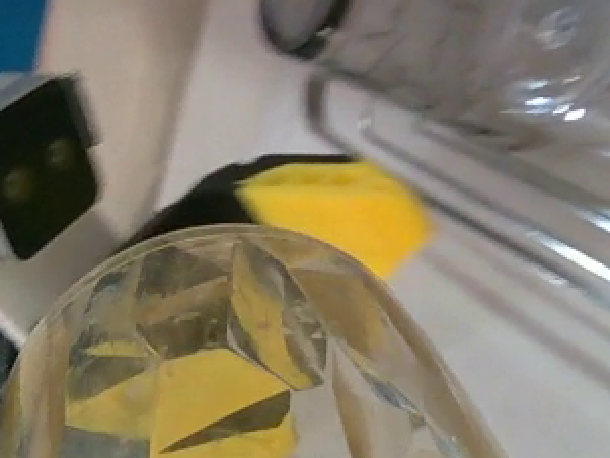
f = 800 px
[INFO] the surface at (250, 148) z-depth (centimeters): 66.3
[INFO] point-to-point distance the surface at (250, 148)–the surface at (128, 102) (centimeters): 22.0
[INFO] the surface at (39, 177) → the surface at (438, 323) length (centimeters): 29.4
[INFO] closer to camera (the surface at (94, 61) vs the surface at (363, 126)): surface at (363, 126)
